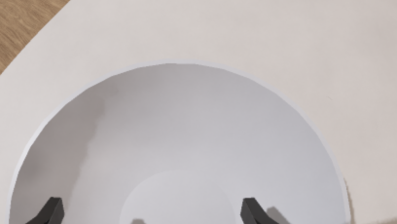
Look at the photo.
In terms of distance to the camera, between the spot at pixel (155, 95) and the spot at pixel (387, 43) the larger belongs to the spot at pixel (387, 43).
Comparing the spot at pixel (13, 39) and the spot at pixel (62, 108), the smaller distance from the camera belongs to the spot at pixel (62, 108).
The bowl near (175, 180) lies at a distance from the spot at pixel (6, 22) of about 150.4 cm.
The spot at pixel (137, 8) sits 23.3 cm from the camera.
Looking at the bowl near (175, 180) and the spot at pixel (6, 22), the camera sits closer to the bowl near (175, 180).
